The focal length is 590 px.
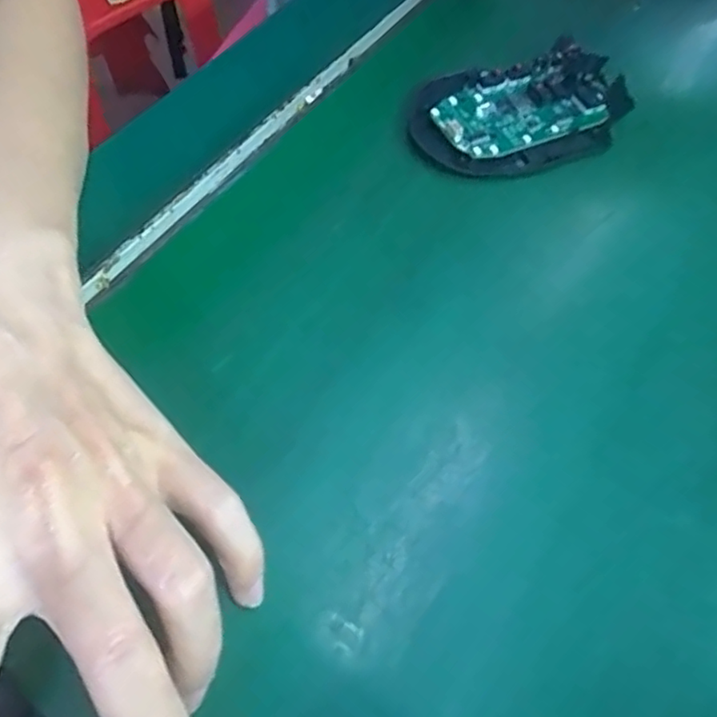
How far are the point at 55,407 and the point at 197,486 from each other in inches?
1.73

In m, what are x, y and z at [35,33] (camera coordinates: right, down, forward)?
(-0.136, -0.137, 0.250)

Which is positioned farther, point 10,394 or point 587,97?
point 587,97

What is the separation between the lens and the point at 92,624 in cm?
13.5

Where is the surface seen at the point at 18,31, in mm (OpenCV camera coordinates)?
(-139, -134, 242)

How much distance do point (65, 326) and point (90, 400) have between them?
25 mm

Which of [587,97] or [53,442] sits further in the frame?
[587,97]

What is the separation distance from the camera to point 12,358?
6.28 inches

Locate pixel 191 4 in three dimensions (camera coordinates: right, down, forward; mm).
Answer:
(-259, -550, 920)

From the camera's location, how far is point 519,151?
11.20 inches

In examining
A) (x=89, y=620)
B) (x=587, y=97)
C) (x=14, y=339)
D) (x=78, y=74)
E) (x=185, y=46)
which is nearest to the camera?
(x=89, y=620)

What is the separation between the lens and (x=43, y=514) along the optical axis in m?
0.143

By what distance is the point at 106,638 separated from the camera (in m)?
0.133

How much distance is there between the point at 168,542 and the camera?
0.495 ft

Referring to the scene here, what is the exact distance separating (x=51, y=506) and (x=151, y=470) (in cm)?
2.8

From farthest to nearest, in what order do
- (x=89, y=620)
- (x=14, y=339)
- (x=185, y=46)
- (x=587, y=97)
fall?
1. (x=185, y=46)
2. (x=587, y=97)
3. (x=14, y=339)
4. (x=89, y=620)

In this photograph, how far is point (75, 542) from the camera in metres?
0.143

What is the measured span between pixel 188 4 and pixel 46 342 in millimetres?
945

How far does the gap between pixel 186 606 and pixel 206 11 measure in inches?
40.21

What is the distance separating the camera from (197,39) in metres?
0.940

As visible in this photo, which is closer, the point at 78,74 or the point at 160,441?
the point at 160,441

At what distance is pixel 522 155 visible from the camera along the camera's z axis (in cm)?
28.5
